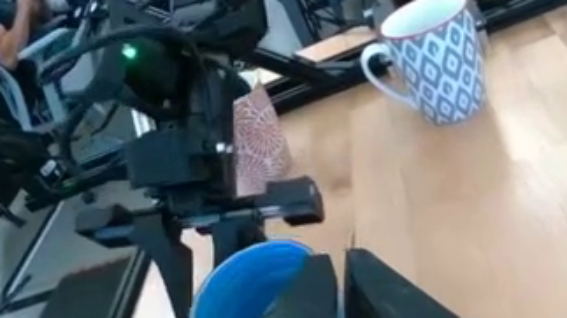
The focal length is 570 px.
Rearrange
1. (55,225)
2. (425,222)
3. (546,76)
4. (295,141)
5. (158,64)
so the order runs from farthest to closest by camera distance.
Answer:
(55,225)
(295,141)
(546,76)
(425,222)
(158,64)

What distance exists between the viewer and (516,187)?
1.491ft

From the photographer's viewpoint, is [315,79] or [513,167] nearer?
[513,167]

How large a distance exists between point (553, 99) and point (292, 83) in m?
0.335

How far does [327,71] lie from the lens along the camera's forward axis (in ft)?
2.391

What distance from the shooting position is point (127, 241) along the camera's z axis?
441 millimetres

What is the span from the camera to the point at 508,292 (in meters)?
0.378

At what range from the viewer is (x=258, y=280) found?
14.37 inches

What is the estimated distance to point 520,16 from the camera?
0.668m

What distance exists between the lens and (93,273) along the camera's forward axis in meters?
2.418

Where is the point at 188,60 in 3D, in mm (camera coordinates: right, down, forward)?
(-70, -72, 426)

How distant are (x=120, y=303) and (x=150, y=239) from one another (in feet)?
0.647

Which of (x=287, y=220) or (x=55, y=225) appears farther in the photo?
(x=55, y=225)

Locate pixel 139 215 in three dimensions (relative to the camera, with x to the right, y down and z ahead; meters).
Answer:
(-0.104, 0.041, 0.413)

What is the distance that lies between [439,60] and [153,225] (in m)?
0.294

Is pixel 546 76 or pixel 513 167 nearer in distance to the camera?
pixel 513 167

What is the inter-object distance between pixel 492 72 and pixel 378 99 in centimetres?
12.9

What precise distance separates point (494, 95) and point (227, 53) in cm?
28.2

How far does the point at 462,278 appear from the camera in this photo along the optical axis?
404 millimetres

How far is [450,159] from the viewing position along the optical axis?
52.3 cm

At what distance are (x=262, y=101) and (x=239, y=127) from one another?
3.9 centimetres

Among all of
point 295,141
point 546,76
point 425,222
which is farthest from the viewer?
point 295,141

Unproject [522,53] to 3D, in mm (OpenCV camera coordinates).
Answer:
(253, -111, 615)
